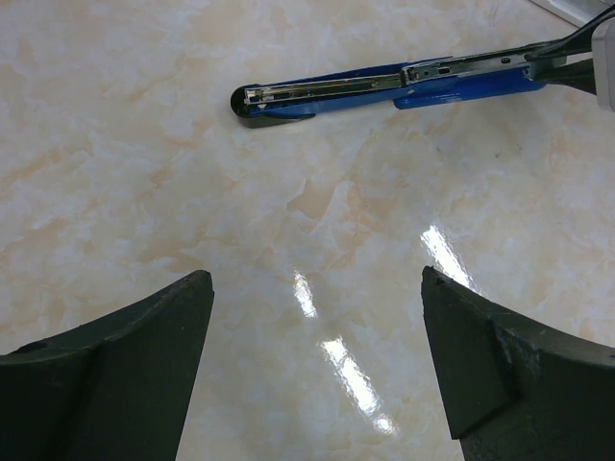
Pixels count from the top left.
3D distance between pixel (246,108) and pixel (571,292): 31.1 centimeters
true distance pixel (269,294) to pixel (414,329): 12.0 centimeters
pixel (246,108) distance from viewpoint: 29.0 centimeters
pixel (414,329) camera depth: 30.1 centimeters
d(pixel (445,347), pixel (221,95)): 27.4 centimeters
